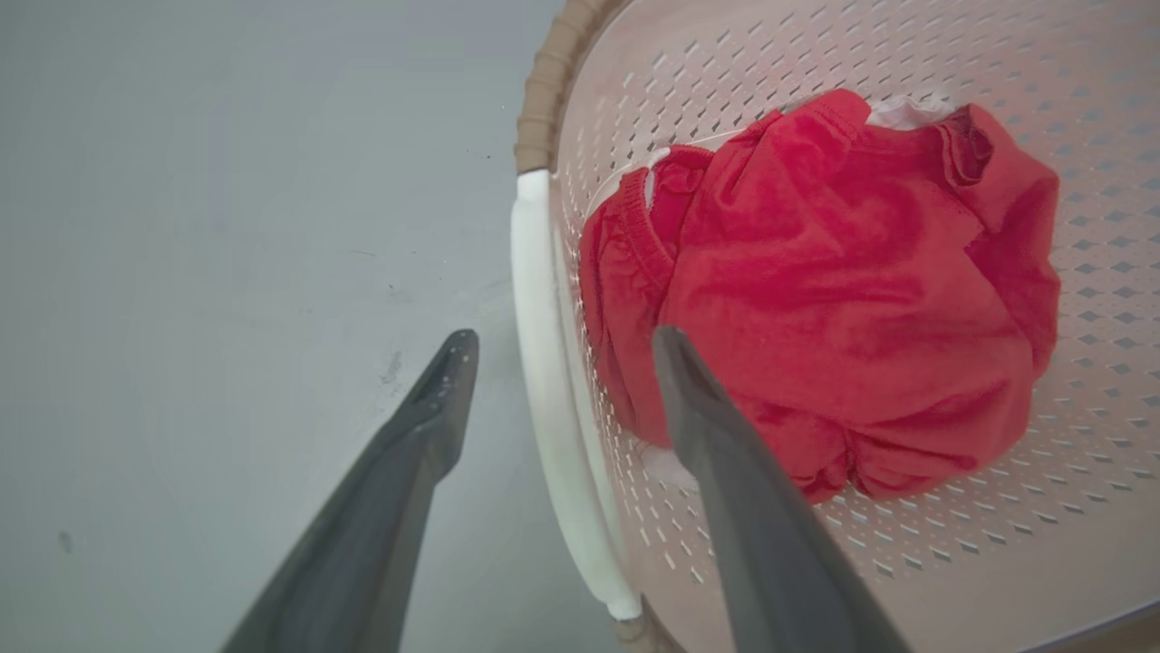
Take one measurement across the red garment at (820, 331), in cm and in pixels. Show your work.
Real size: about 21.2 cm
Edge pixels: (818, 98), (822, 499)
Apparent size = sqrt((822 - 818)^2 + (499 - 98)^2) = 401 px
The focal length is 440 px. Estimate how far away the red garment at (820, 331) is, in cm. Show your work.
Distance from the camera = focal length * real size / apparent size = 440 * 21.2 / 401 = 23.3 cm
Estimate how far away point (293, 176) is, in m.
0.282
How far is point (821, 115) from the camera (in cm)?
23.6
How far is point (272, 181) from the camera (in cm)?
28.3
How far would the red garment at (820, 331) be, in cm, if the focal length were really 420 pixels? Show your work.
Distance from the camera = focal length * real size / apparent size = 420 * 21.2 / 401 = 22.2 cm
